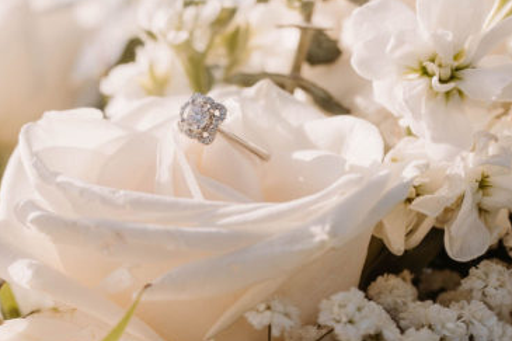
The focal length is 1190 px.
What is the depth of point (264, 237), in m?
0.223
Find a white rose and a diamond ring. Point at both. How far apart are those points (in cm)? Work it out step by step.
White rose: pixel (188, 215), depth: about 22.1 cm
Diamond ring: pixel (212, 124), depth: about 24.5 cm
Difference in the image plane: about 2.1 cm
Depth difference = 24.5 - 22.1 = 2.4 cm
Distance = sqrt(difference in the image plane^2 + depth difference^2) = sqrt(2.1^2 + 2.4^2) = 3.2 cm
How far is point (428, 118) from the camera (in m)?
0.253
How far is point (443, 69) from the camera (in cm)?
25.4
